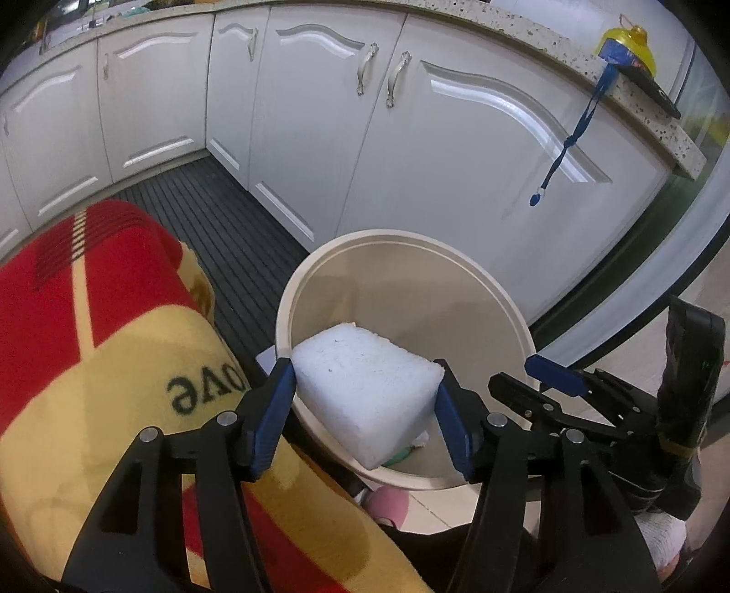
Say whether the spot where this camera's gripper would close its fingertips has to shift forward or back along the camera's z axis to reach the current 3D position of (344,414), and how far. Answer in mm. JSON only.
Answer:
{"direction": "back", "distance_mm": 31}

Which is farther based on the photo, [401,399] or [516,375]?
[516,375]

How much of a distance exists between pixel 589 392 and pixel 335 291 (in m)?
0.278

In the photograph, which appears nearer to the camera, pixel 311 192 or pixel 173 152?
pixel 311 192

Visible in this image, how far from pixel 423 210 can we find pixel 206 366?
43.0cm

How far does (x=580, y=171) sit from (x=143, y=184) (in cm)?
139.0

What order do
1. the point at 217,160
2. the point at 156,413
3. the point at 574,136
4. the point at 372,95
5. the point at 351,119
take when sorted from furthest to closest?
the point at 217,160, the point at 351,119, the point at 372,95, the point at 574,136, the point at 156,413

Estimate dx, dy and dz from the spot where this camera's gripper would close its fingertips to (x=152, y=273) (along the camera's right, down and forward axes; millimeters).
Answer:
(-122, -50, 1)

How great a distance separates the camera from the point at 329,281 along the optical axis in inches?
11.72

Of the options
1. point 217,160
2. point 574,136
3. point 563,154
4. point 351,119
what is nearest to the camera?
point 574,136

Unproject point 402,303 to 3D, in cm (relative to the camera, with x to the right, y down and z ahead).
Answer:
(5.8, 0.7, 39.0)

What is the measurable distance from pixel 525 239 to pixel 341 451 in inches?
14.43

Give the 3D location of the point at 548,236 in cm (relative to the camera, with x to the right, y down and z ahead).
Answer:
(26.4, -8.6, 32.5)

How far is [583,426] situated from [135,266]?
0.271 metres

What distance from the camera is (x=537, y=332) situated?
1.346 feet

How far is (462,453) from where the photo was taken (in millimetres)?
72

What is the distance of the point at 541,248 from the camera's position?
340mm

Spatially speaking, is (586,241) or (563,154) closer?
(563,154)

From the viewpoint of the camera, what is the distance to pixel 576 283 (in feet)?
1.055

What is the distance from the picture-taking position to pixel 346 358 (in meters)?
0.117

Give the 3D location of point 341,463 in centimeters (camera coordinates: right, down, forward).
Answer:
(-1.3, 11.0, 16.5)

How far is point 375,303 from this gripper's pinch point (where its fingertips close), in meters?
0.265

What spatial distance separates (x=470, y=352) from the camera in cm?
35.5

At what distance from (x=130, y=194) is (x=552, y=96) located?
4.414 feet

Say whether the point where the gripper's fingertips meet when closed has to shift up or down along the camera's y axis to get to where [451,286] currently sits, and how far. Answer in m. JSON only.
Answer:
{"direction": "up", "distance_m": 0.049}

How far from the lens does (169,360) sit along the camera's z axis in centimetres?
10.7

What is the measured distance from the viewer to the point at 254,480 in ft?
0.213
